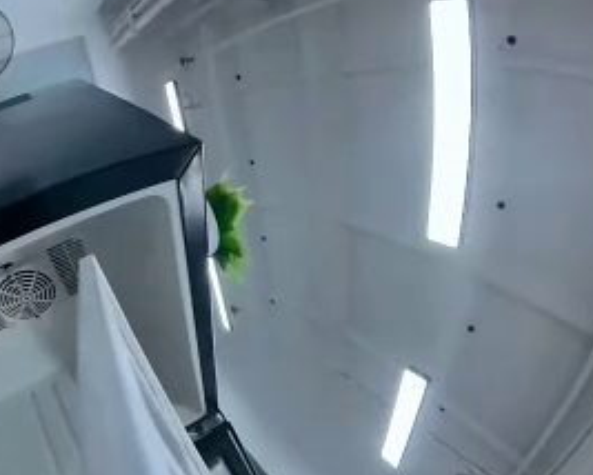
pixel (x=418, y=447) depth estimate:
3302 mm.
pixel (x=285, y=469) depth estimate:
3632 mm.
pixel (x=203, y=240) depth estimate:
264 mm.
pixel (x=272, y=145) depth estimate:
4173 mm.
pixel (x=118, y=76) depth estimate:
4281 mm.
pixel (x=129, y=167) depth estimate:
196 mm.
